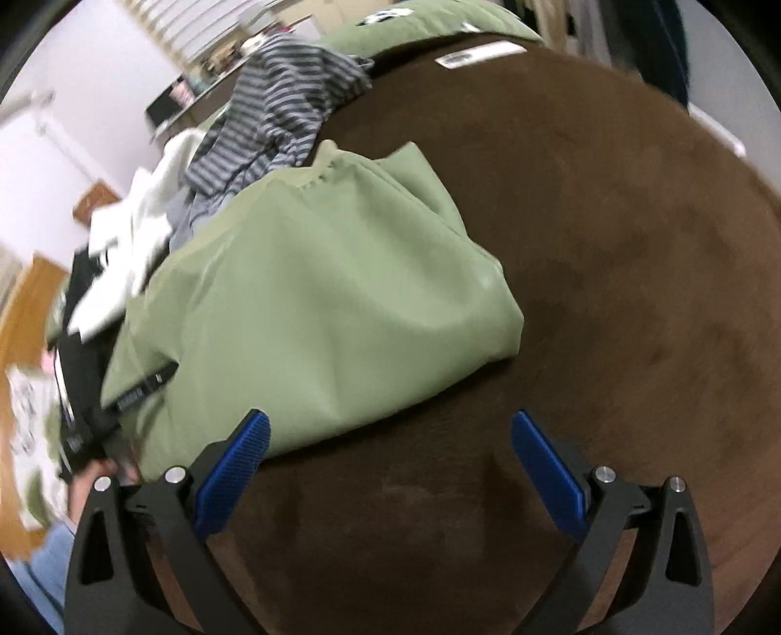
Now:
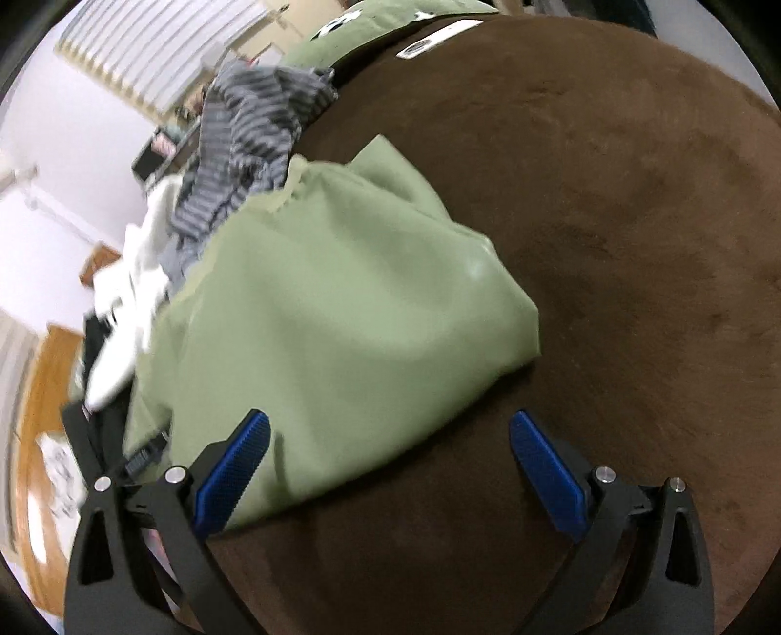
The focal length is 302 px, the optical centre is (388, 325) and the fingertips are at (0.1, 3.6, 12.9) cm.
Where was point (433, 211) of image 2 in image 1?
[456, 227]
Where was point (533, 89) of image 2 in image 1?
[556, 132]
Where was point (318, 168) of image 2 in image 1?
[352, 159]
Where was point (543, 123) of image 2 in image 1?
[557, 167]
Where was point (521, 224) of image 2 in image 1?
[523, 251]
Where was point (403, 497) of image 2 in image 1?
[396, 458]
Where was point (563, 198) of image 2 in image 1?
[560, 236]
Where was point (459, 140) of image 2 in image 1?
[483, 165]
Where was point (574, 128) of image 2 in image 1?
[583, 177]
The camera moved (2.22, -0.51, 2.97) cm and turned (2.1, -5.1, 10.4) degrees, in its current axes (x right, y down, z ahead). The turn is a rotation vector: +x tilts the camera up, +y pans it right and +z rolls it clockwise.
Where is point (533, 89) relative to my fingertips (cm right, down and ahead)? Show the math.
In image 1: (556, 132)
Lens distortion: too large to triangulate
Estimated depth ≈ 17.3 cm
Right of the camera ≈ 12.3 cm
Down from the camera ≈ -19.9 cm
From the fingertips = (right, down, depth) - fingertips = (12.3, -19.9, 17.3) - (0.1, 3.6, 12.9) = (12.2, -23.5, 4.4) cm
Between the fingers? no
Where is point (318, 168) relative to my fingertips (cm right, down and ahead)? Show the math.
In image 1: (352, 159)
Lens distortion: large, but it mostly cancels out here
With the camera's turn undone = (352, 159) rotated by (-2.1, 5.1, -10.4) degrees = (352, 181)
Parallax in x = 352 - 318 = 34 px
Pixels from centre = 352 - 388 = -36 px
Depth = (focal length × move right - pixels from centre × move ahead) / parallax = (302 × 2.22 - (-36) × 2.97) / 34 = (670.44 - (-106.92)) / 34 = 777.36 / 34 = 22.9 cm
Right of the camera ≈ -5.9 cm
Down from the camera ≈ -13.4 cm
From the fingertips = (right, down, depth) - fingertips = (-5.9, -13.4, 22.9) - (0.1, 3.6, 12.9) = (-6.0, -17.0, 10.0) cm
Between the fingers? no
